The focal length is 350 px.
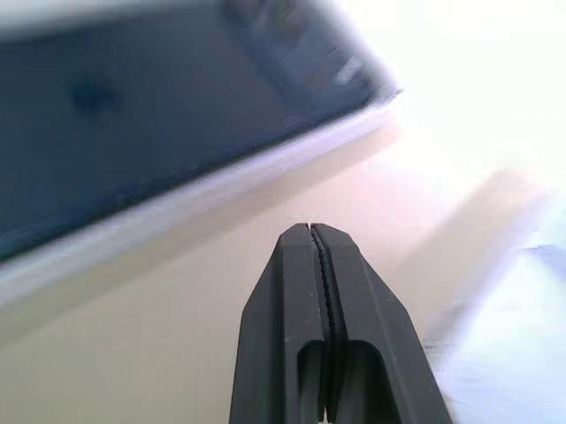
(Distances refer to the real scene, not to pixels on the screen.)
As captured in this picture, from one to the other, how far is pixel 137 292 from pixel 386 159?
11.9 cm

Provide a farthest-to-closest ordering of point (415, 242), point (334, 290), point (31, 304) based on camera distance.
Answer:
point (415, 242) > point (31, 304) > point (334, 290)

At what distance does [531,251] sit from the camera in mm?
151

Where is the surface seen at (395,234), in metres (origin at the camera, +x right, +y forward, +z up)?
(0.049, 0.145, -0.009)

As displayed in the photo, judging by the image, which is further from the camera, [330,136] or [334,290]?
[330,136]

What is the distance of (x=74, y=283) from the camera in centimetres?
10.4

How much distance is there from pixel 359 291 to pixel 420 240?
9.0 centimetres

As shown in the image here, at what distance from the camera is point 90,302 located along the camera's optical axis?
103 mm

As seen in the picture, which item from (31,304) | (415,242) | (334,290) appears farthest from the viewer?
(415,242)

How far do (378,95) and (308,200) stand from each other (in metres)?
0.072

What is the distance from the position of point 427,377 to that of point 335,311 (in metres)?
0.018

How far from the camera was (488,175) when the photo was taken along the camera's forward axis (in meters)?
0.172

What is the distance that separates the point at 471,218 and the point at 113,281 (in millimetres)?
148

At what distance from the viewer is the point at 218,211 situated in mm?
126

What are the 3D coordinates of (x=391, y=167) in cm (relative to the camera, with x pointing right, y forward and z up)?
(5.2, 16.0, 2.0)

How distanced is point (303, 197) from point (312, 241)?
2.31 inches

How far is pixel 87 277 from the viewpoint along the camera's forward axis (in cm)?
10.5

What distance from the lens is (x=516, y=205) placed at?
0.166 metres

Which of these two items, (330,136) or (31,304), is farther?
(330,136)

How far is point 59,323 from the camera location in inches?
3.91

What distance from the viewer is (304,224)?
9.2cm

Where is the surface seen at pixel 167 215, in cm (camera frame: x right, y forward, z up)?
(-3.8, 12.0, -0.1)

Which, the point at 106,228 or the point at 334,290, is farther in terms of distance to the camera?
the point at 106,228
